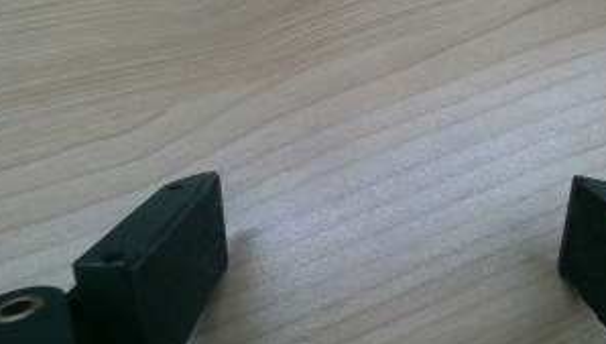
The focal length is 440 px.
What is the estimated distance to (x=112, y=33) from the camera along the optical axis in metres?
0.171

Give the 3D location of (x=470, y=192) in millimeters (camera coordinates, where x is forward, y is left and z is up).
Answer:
(140, -55, -7)

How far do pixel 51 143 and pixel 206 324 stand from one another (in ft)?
0.261

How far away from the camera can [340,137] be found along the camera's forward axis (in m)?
0.151

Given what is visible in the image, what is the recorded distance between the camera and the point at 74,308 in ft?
0.218

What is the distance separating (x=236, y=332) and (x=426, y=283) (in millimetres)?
56

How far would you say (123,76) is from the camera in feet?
0.534

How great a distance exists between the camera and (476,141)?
0.147 m

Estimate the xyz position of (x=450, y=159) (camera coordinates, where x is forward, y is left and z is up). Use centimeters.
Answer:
(14.5, -5.0, 0.4)

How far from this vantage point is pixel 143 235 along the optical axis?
0.071m

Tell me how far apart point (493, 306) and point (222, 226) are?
0.269 feet

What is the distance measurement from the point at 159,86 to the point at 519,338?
0.465 feet

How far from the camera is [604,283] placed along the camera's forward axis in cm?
8.2

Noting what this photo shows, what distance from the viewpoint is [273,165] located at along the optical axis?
144 millimetres

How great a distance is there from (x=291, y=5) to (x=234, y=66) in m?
0.036

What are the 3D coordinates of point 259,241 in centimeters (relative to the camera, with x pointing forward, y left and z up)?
(13.5, 1.3, -2.1)

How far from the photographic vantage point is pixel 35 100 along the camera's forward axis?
16.0cm

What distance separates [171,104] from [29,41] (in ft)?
0.199
